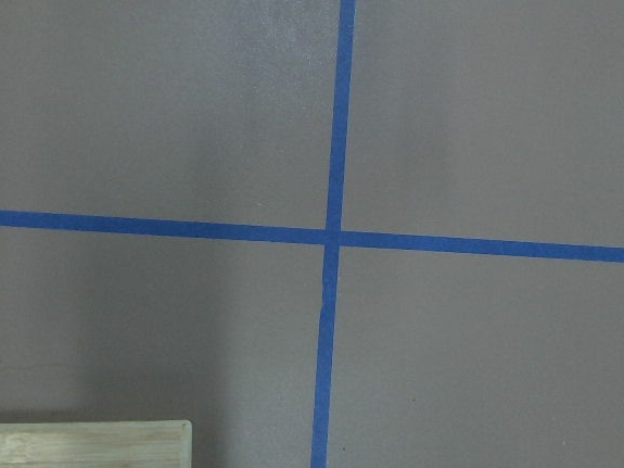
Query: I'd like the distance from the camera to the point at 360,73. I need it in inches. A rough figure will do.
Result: 13in.
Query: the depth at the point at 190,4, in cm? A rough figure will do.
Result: 33cm.
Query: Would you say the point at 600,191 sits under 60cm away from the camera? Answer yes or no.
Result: Yes.
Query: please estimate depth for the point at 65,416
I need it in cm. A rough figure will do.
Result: 32cm.
